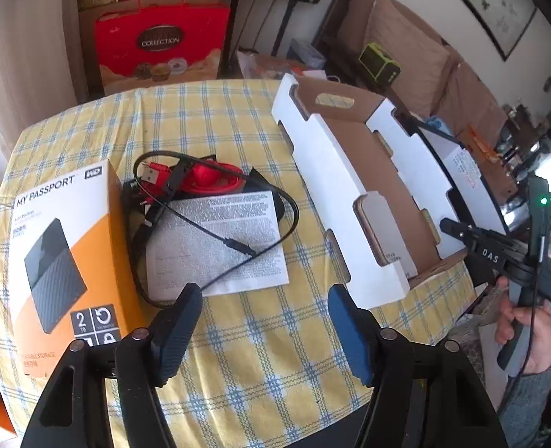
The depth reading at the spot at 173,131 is 22.2 cm.
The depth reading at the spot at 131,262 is 14.9 cm.
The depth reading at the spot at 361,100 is 29.5 cm.
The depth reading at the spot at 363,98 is 29.1 cm.
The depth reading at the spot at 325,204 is 20.8 cm.
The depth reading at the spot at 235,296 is 16.6 cm.
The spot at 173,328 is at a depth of 7.4 cm.
